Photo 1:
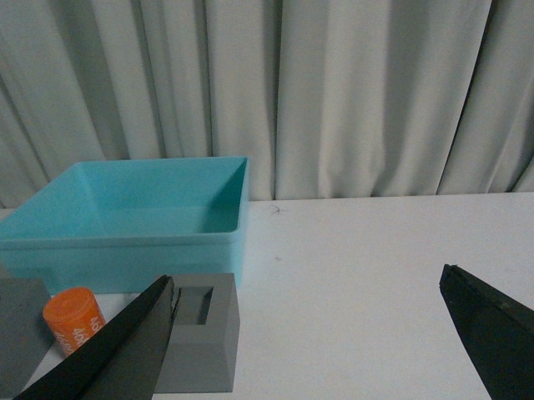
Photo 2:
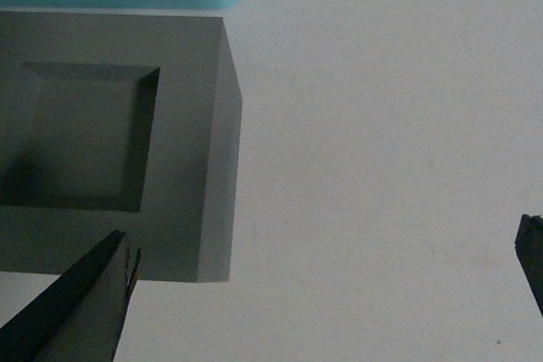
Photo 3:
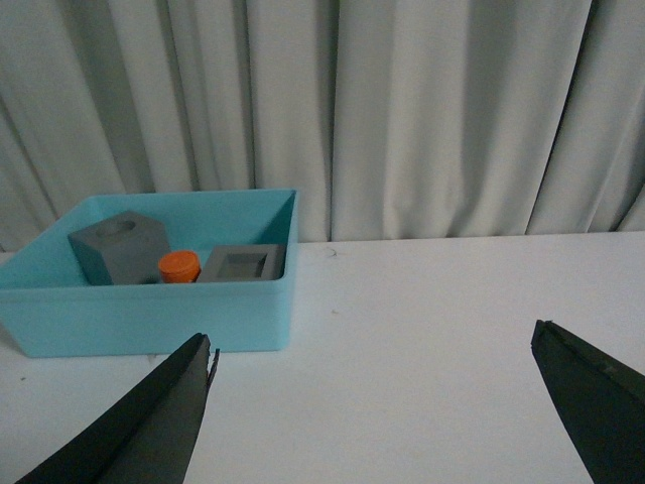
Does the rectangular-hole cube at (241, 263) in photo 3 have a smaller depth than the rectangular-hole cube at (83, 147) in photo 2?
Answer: No
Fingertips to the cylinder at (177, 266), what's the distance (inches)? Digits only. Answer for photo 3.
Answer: 15.4
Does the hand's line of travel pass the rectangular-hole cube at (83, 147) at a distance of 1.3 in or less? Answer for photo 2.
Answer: No
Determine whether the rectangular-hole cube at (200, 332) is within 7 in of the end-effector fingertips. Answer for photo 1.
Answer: No
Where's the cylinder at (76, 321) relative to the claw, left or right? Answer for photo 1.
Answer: left
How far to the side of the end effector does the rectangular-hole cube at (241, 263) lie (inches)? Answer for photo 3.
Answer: left 4.1
